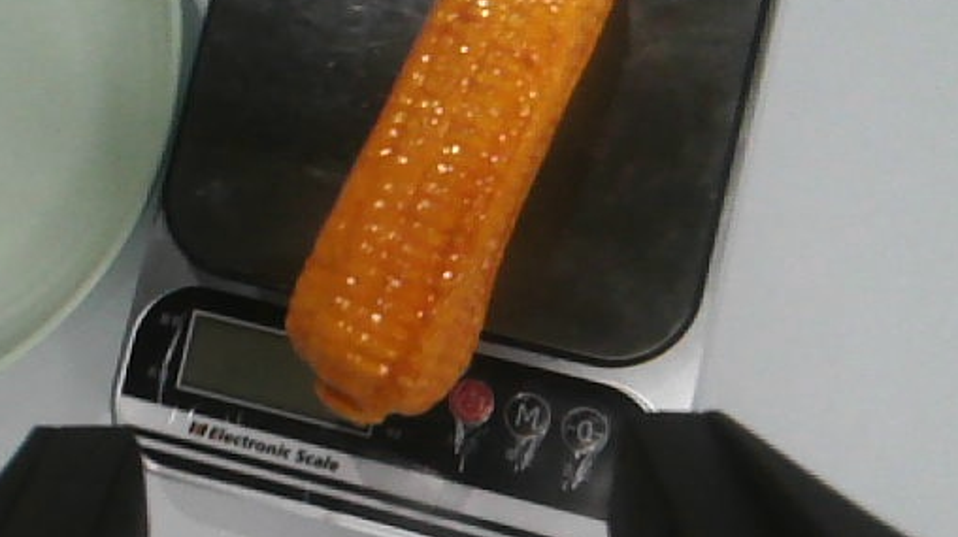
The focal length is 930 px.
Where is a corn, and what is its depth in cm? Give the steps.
Pixel: (393, 287)
Opposite edges: (391, 93), (541, 159)
Apparent size = sqrt((541 - 391)**2 + (159 - 93)**2) = 164 px
True size ~ 3.5 cm
Distance = focal length * true size / apparent size = 930 * 3.5 / 164 = 19.8 cm
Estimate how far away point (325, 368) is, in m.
0.193
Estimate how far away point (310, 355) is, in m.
0.195
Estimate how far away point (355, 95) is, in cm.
23.3
